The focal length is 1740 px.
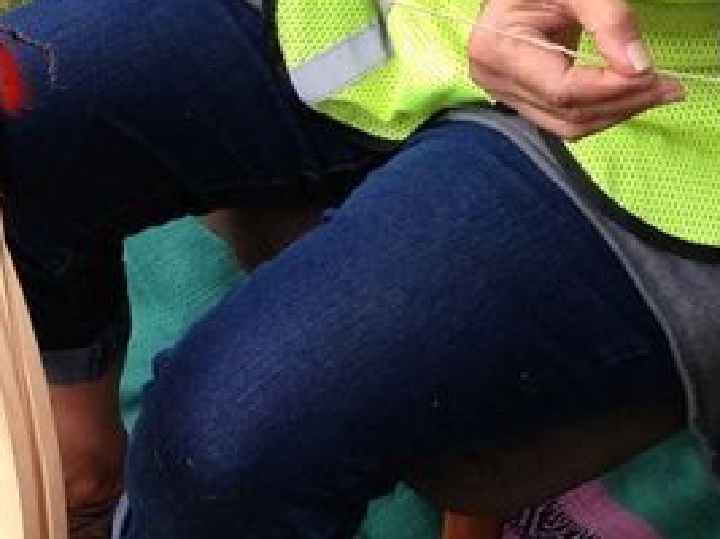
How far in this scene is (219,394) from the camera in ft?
4.32

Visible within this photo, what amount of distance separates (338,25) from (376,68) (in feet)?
0.16

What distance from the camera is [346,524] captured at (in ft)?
4.62

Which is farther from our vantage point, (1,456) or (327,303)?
(327,303)

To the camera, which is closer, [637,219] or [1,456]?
[1,456]

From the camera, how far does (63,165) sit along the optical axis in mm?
1472

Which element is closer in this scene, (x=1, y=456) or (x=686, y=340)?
(x=1, y=456)

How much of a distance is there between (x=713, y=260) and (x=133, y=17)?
0.53 m

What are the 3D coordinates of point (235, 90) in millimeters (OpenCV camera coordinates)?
(-107, -155, 1501)

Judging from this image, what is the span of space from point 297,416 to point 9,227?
36 centimetres

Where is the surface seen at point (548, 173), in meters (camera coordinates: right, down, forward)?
(0.15, -0.07, 1.37)

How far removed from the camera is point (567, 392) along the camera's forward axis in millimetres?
1373

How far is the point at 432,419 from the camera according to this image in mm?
1342

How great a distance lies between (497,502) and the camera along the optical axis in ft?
4.99

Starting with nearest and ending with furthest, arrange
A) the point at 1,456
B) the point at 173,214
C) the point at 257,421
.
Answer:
the point at 1,456
the point at 257,421
the point at 173,214

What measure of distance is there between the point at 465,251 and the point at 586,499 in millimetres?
798

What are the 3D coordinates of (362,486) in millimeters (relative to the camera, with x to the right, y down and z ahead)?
(2, 171, 1375)

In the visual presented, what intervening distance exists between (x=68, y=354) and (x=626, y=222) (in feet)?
1.95

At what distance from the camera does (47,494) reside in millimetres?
1013

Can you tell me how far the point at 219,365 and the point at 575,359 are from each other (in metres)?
0.27

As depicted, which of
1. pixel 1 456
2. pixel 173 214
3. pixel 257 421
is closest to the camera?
pixel 1 456

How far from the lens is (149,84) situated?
4.84 ft

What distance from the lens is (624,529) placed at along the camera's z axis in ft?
6.62
